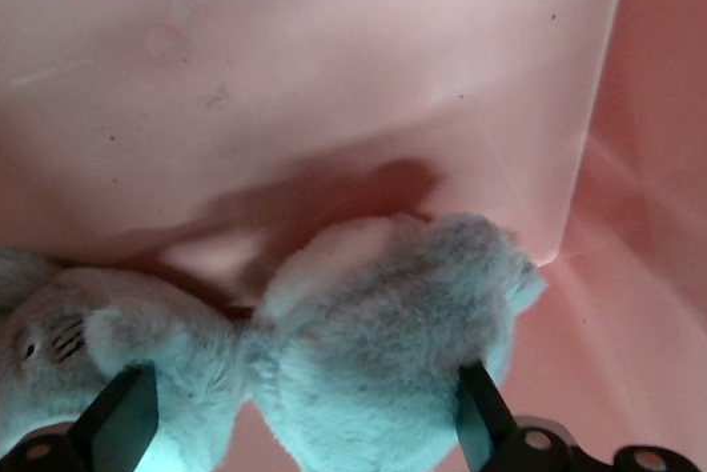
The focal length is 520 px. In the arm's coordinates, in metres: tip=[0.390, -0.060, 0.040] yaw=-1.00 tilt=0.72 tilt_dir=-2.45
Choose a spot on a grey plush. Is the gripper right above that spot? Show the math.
Grey plush: at (309, 352)
Spot straight below the gripper: (304, 367)
Error right in the picture ≈ 0.003 m
Error up in the picture ≈ 0.032 m
Picture right, in the arm's axes = (cos(yaw), sin(yaw)) = (cos(-1.00), sin(-1.00)) = (0.540, -0.841)
Picture up, in the arm's axes = (-sin(yaw), cos(yaw)) = (0.841, 0.540)
Move = error right × picture right + error up × picture up = 0.003 × (0.540, -0.841) + 0.032 × (0.841, 0.540) = (0.029, 0.015) m
Target = tip + move = (0.390, -0.060) + (0.029, 0.015) = (0.419, -0.045) m
Length of the move = √(0.029² + 0.015²) = 0.033 m
Lined up (within 0.02 m)? 0.033 ≥ 0.02, so no
